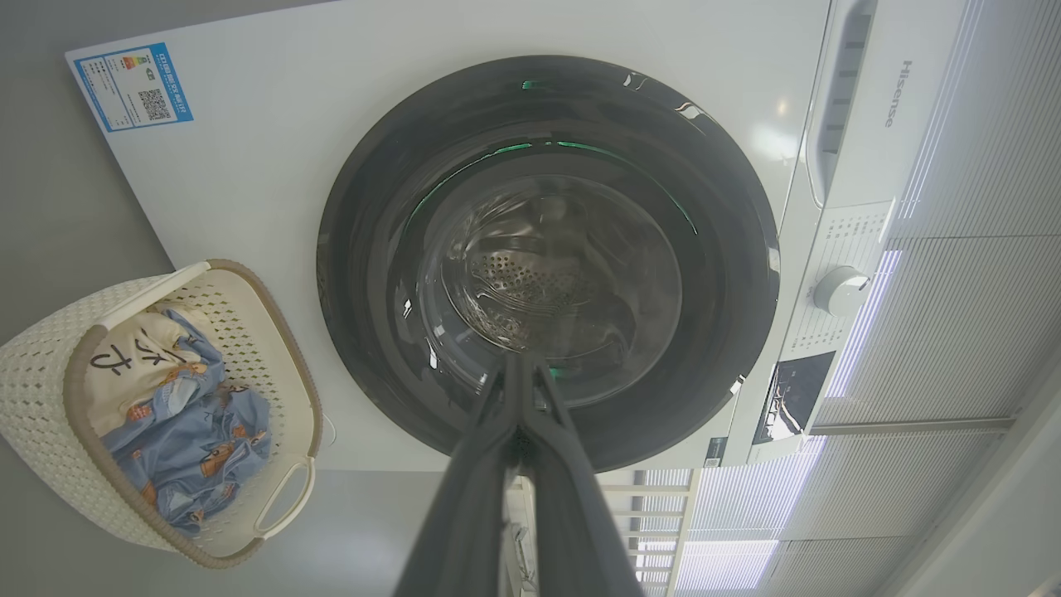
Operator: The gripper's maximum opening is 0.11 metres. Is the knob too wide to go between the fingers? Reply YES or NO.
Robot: NO
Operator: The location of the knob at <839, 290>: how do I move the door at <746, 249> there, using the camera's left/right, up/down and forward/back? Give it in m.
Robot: Right by 0.13 metres / down by 0.04 metres / forward by 0.05 metres
